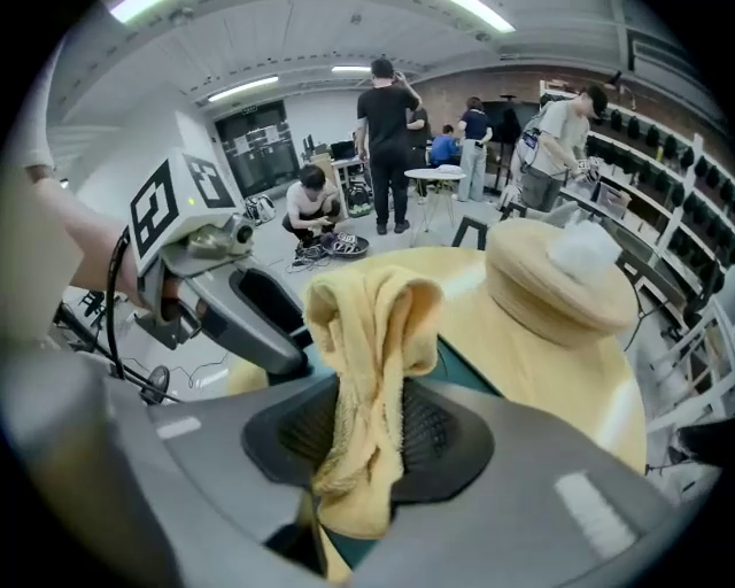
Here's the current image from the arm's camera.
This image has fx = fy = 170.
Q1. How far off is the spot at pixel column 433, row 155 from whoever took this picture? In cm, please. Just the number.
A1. 260.5

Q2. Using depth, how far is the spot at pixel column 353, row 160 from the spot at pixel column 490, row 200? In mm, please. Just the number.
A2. 2410

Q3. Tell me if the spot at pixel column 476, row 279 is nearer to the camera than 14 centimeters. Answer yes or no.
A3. no

